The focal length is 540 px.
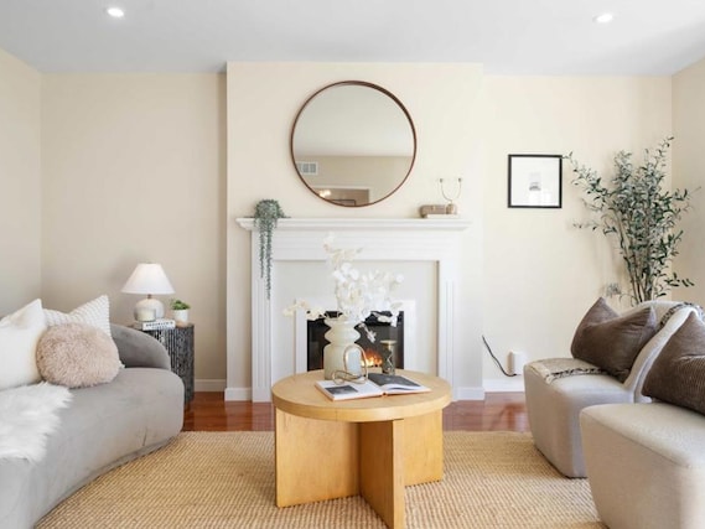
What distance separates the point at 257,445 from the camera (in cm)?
302

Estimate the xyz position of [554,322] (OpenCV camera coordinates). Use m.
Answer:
(1.64, 0.47, 4.34)

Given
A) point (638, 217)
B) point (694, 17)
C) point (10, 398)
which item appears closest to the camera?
point (10, 398)

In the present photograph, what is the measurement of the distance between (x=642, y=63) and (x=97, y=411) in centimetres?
433

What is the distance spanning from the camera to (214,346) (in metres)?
4.33

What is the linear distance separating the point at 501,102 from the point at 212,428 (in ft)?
10.8

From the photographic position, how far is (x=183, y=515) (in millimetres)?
2198

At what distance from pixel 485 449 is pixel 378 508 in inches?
39.0

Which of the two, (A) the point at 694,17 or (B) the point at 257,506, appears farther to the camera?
(A) the point at 694,17

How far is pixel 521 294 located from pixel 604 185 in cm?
111

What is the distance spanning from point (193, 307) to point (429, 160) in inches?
86.7

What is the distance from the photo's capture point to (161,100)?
4.30 m

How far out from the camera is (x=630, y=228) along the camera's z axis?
411 centimetres

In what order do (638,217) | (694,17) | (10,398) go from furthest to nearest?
(638,217) → (694,17) → (10,398)

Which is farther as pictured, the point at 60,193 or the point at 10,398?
the point at 60,193

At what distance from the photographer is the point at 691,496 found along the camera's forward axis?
1.62 metres

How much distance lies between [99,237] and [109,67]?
1328 mm

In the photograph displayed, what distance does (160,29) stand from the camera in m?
3.47

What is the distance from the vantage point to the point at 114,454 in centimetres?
252

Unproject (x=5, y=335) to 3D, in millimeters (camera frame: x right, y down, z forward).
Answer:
(-1635, 333, 2529)

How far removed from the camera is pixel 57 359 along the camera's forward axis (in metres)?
2.53

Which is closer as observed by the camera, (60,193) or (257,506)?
(257,506)

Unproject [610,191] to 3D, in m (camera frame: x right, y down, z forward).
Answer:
(2.08, -0.59, 4.31)
